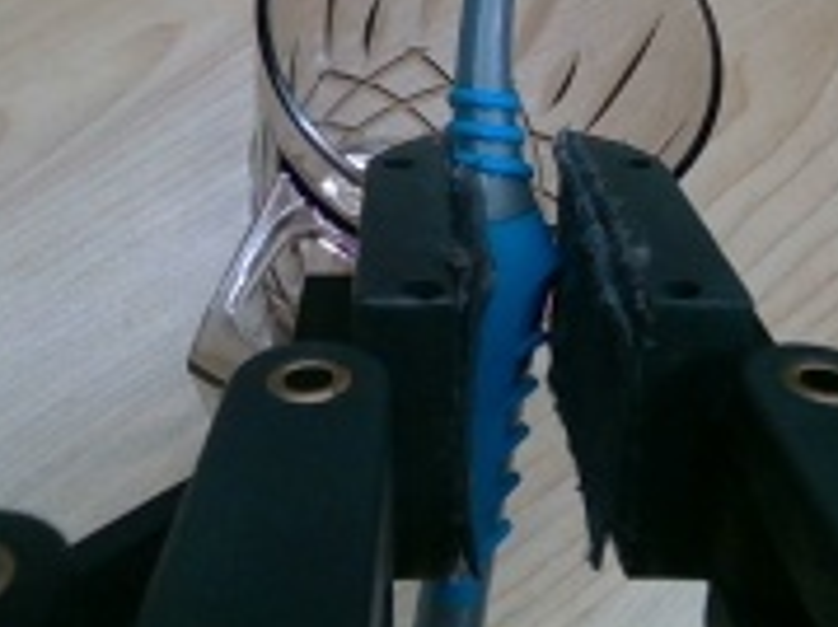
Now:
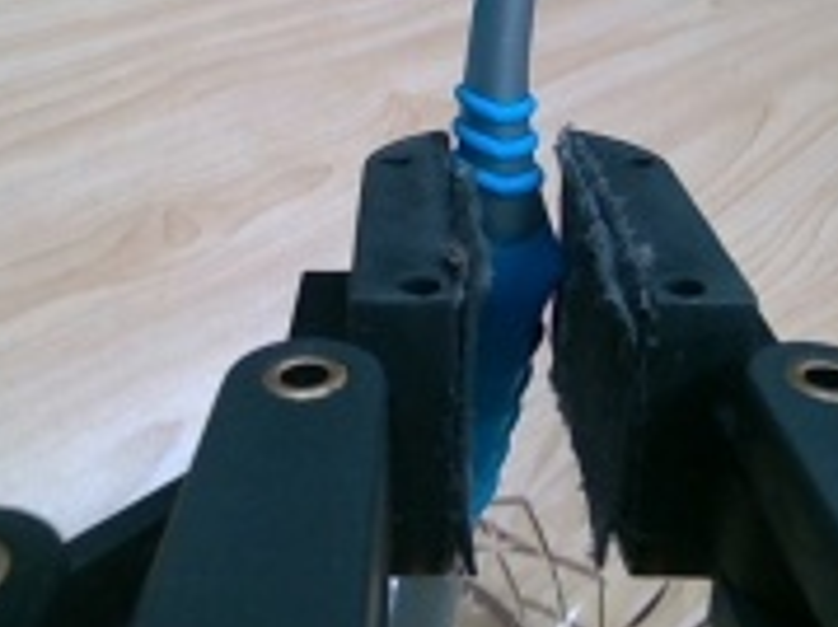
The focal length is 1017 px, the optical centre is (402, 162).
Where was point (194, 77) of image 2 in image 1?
out of view
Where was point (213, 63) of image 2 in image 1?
out of view
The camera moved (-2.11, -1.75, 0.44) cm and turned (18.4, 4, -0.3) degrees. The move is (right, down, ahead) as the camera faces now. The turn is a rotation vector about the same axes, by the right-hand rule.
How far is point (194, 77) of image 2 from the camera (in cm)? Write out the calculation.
Same point in image 1: out of view, so can't triangulate
Depth ≈ 35.8 cm
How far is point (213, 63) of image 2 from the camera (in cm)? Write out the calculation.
Same point in image 1: out of view, so can't triangulate
Depth ≈ 36.5 cm
